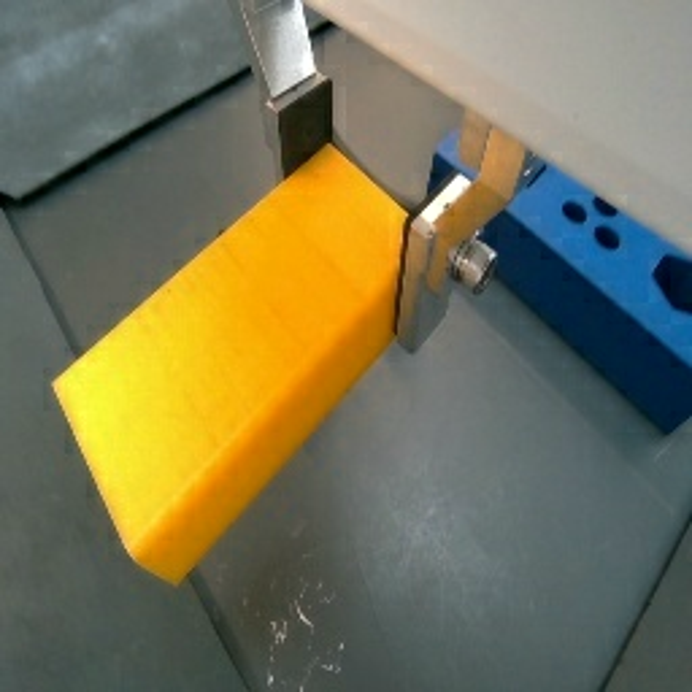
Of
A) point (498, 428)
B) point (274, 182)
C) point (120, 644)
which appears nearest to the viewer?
point (120, 644)

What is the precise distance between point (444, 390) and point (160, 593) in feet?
0.675

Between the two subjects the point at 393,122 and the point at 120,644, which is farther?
the point at 393,122

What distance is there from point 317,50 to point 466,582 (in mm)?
450

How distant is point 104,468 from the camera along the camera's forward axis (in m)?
0.109

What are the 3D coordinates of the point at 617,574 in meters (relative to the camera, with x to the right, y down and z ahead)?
(0.171, 0.105, 0.255)

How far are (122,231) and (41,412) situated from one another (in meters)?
0.154

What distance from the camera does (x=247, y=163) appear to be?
1.338ft

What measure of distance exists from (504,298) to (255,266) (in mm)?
266

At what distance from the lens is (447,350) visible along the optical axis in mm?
321

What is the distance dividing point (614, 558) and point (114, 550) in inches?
11.64

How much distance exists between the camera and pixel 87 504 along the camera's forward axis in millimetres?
235

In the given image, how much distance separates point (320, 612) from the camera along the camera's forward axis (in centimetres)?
24.5

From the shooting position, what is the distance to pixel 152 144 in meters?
0.417

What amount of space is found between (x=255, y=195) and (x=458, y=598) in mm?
297

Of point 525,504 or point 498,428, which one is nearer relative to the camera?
point 525,504

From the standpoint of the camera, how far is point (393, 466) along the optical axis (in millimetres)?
283

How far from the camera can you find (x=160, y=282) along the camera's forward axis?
345mm

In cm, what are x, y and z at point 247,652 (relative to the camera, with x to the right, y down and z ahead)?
(-5.1, 13.0, 23.6)

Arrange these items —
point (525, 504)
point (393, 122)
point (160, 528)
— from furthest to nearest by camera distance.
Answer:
point (393, 122) → point (525, 504) → point (160, 528)

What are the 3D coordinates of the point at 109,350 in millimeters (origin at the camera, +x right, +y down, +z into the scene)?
(-67, 1, 123)

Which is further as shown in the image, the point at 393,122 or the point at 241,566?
the point at 393,122

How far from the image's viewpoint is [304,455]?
0.936 ft
